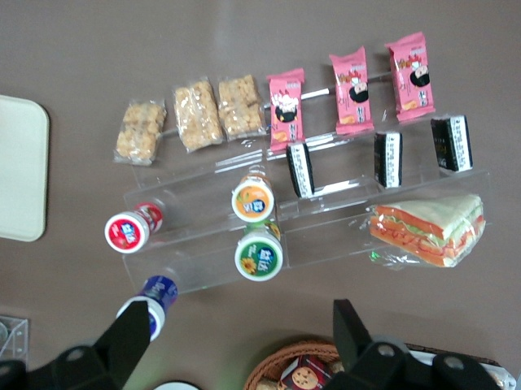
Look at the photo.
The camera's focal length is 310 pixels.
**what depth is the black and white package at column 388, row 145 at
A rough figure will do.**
around 413 mm

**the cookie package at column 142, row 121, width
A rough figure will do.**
around 65 mm

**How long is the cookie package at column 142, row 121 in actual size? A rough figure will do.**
around 114 mm

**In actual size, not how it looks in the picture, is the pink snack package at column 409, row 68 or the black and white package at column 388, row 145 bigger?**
the pink snack package

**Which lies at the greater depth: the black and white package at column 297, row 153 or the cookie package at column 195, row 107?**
the cookie package

